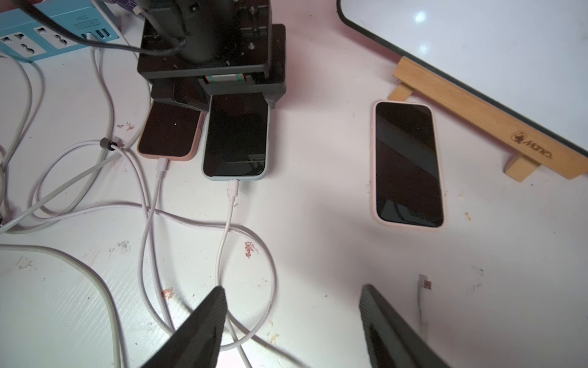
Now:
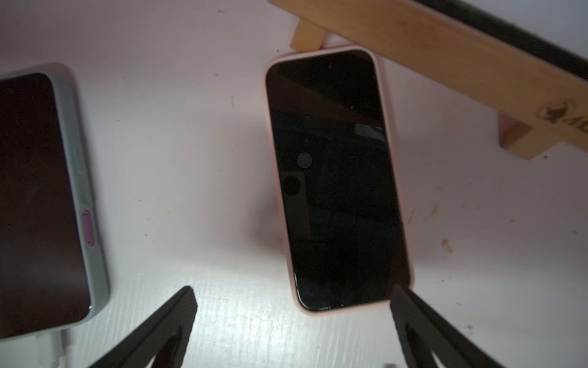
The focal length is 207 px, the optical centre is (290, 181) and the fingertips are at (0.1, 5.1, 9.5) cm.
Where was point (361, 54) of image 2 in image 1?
[425, 108]
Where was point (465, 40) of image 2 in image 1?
[476, 101]
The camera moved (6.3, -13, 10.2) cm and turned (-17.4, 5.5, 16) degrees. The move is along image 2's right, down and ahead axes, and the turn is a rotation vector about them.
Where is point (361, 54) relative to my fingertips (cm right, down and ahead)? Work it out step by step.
Match in image 1: (425, 108)
Lens distortion: small
Without the rotation = (425, 108) rotated by (17.4, -5.5, -16) degrees = (384, -6)
Parallax in y = -6 − 54 = -60 px
Pixels from centre = -6 − 181 = -187 px
Depth = (focal length × move down − pixels from centre × move ahead) ÷ parallax = (207 × (-13) − (-187) × 10.2) ÷ (-60) = (-2691 − (-1907.4)) ÷ (-60) = -783.6 ÷ (-60) = 13.1 cm
Right of the camera ≈ 4.5 cm
Down from the camera ≈ -7.5 cm
From the fingertips = (right, down, depth) − fingertips = (4.5, -7.5, 13.1) − (0.1, 5.1, 9.5) = (4.4, -12.6, 3.6) cm
Between the fingers? no
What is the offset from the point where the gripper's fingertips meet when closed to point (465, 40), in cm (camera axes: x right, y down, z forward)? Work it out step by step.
Match in image 1: (476, 101)
Lens distortion: small
Without the rotation = (476, 101) rotated by (17.4, -5.5, -16) degrees = (438, -29)
Parallax in y = -29 − 40 = -69 px
Pixels from centre = -29 − 181 = -210 px
Depth = (focal length × move down − pixels from centre × move ahead) ÷ parallax = (207 × (-13) − (-210) × 10.2) ÷ (-69) = (-2691 − (-2142)) ÷ (-69) = -549 ÷ (-69) = 8.0 cm
Right of the camera ≈ 6.8 cm
Down from the camera ≈ -5.1 cm
From the fingertips = (right, down, depth) − fingertips = (6.8, -5.1, 8.0) − (0.1, 5.1, 9.5) = (6.7, -10.2, -1.5) cm
Between the fingers? no
